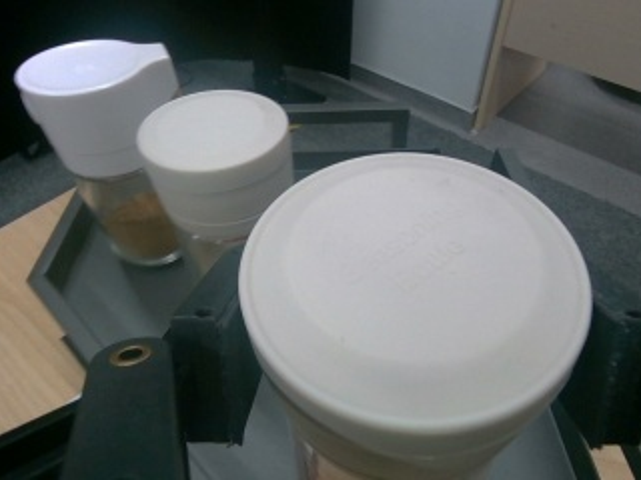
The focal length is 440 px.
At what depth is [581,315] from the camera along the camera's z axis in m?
0.06

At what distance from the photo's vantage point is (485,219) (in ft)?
0.25

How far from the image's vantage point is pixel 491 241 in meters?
0.07

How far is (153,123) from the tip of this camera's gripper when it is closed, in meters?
0.11

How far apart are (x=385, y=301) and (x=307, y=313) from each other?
0.040 ft

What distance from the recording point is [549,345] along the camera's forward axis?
60mm

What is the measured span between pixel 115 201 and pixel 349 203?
0.21 metres

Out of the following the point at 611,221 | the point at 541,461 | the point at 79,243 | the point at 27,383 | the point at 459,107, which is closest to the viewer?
the point at 541,461

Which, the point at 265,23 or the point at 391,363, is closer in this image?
the point at 391,363

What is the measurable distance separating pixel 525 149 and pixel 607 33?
488 millimetres

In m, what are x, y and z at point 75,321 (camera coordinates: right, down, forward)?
(-0.131, 0.044, 0.245)

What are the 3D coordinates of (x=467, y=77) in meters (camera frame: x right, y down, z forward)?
(0.534, -0.592, 1.535)

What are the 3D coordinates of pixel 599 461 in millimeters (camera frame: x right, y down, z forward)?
(226, 180, 332)

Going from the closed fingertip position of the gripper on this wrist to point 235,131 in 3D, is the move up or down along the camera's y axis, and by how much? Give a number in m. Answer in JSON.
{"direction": "up", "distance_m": 0.045}

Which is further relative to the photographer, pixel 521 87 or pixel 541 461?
pixel 521 87

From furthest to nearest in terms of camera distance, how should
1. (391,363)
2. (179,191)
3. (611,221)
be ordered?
(611,221) → (179,191) → (391,363)

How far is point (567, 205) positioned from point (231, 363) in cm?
153.6

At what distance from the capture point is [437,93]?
1.67 metres

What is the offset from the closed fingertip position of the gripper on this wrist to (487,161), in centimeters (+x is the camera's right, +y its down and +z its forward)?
(59.4, -29.6, 143.5)

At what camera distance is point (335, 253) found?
7.4 cm

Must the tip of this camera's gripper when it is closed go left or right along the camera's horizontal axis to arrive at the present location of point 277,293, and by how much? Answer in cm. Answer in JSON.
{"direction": "left", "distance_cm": 2.5}

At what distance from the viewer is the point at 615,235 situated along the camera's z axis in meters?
1.26

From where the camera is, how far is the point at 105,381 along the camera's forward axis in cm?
6.4

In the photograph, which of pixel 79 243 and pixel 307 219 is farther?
pixel 79 243

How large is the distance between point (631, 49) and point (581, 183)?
0.45 m

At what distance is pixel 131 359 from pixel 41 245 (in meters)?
0.54

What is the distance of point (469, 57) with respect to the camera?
1.48 metres
